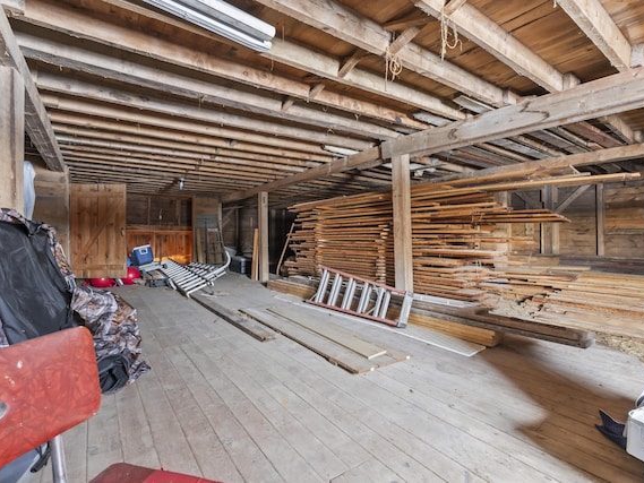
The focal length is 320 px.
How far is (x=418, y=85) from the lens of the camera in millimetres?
3026

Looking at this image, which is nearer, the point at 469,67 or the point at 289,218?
the point at 469,67

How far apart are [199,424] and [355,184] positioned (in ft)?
23.0

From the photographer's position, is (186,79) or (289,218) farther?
(289,218)

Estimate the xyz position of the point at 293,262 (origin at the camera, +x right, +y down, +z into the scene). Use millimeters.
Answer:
(-624, 474, 7132)

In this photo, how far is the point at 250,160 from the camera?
214 inches

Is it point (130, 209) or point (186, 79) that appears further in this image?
point (130, 209)

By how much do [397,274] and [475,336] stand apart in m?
1.24

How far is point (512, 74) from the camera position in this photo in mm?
2815

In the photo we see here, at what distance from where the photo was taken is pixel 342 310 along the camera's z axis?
4471 millimetres

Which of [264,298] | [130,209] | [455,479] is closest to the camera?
[455,479]

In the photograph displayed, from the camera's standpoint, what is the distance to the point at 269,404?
2182 millimetres

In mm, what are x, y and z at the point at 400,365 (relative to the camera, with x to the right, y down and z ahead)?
(674, 1075, 2788)

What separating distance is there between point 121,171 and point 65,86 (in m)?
3.92

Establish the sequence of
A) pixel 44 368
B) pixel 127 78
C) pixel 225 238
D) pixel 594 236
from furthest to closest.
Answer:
pixel 225 238
pixel 594 236
pixel 127 78
pixel 44 368

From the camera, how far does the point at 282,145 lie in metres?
4.51

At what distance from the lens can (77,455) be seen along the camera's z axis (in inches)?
66.9

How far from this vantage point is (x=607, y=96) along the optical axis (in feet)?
8.64

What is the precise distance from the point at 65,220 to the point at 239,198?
12.8ft

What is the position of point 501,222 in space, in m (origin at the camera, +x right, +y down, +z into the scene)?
(2.19, -0.23, 3.91)

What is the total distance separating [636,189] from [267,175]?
7544 mm

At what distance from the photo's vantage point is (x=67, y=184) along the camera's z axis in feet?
18.8

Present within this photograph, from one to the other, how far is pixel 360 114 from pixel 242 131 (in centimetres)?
154
